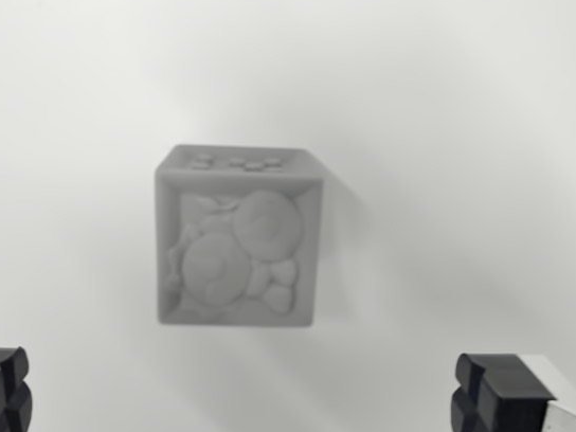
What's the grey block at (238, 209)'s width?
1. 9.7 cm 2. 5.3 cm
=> 2
